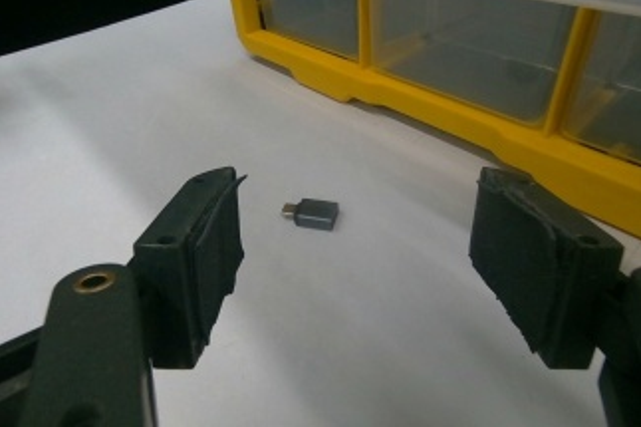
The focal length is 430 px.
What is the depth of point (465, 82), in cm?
22.6
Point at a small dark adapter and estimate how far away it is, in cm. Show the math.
Position in the image: (318, 215)
Edge pixels: (282, 214), (338, 214)
Size in pixels = 338 − 282 = 56 px
True size ≈ 2.8 cm
Depth = focal length × true size / size in pixels = 430 × 2.8 / 56 = 21.5 cm
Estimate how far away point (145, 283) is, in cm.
7.2
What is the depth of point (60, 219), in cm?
22.4
